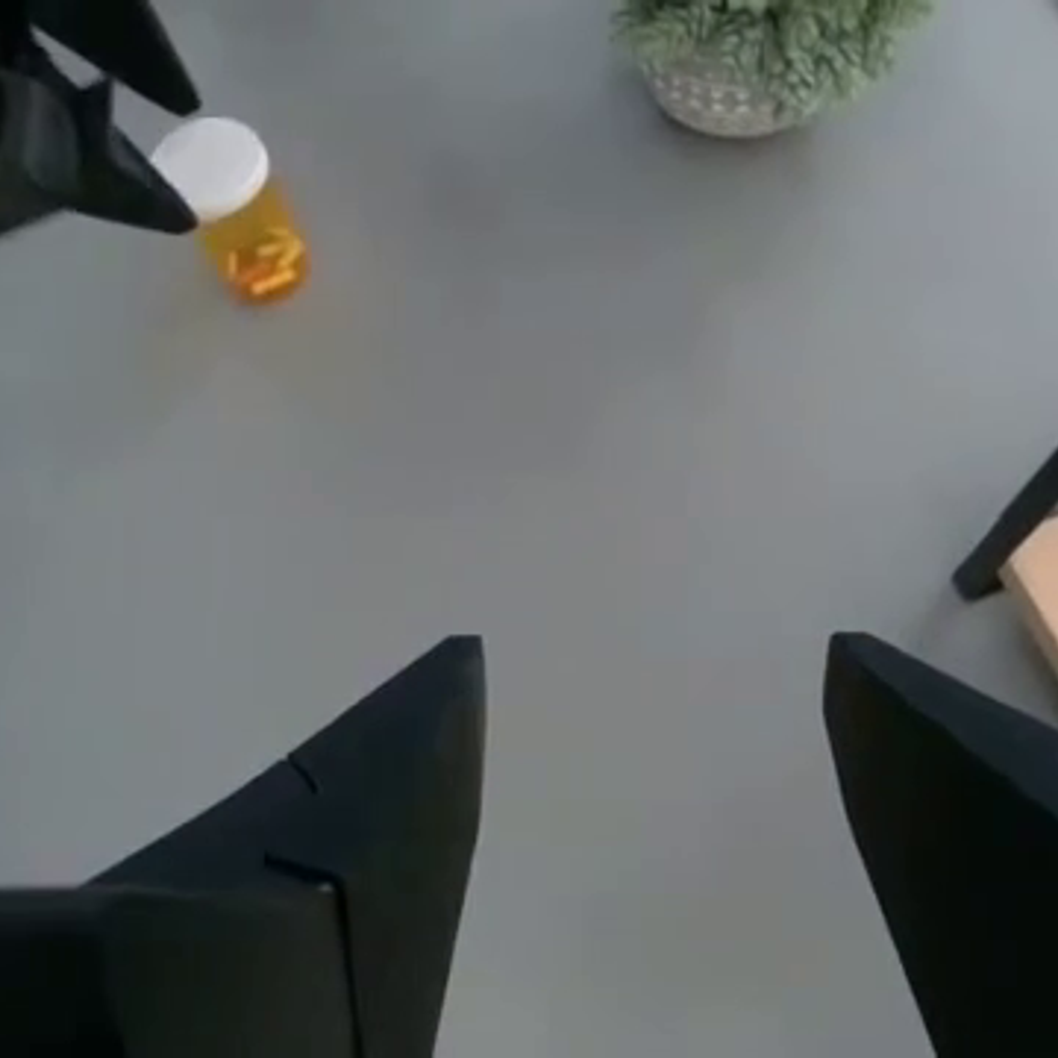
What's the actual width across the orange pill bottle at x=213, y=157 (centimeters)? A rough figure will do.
roughly 4 cm
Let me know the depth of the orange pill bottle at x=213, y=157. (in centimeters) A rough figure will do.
It's roughly 36 cm from the lens.
